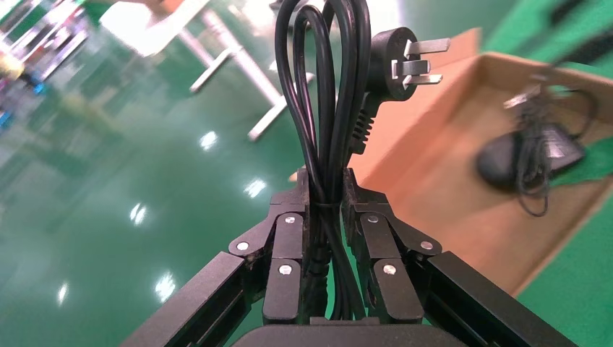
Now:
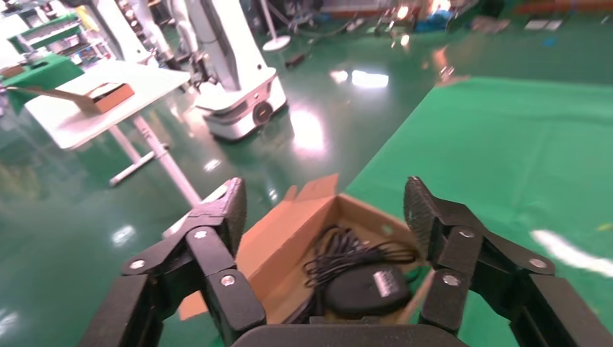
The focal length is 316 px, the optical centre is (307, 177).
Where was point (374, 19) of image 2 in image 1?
out of view
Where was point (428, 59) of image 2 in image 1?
out of view
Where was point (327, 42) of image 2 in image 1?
out of view
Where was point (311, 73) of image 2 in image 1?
out of view
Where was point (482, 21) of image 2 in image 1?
out of view
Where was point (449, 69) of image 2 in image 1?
out of view
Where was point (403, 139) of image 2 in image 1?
out of view
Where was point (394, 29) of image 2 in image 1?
out of view
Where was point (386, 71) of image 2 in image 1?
out of view
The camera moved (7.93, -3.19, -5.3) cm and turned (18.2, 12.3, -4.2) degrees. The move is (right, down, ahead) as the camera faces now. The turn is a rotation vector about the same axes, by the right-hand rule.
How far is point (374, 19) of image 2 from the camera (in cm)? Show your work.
Same point in image 1: out of view, so can't triangulate
Depth by eye ≈ 350.4 cm
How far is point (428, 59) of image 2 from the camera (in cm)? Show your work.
Same point in image 1: out of view, so can't triangulate
Depth by eye ≈ 253.3 cm
